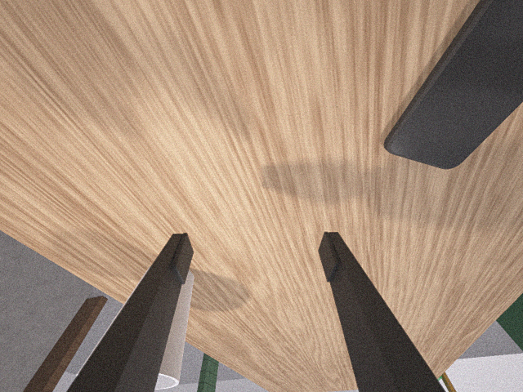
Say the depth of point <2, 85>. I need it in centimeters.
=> around 12.8 cm
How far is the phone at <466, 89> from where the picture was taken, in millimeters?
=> around 125 mm
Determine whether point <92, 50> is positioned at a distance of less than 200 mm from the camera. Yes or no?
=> yes
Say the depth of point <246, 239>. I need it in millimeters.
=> around 223 mm
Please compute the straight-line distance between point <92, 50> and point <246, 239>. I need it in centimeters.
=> around 19.2 cm
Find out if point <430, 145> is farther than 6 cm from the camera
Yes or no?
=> yes
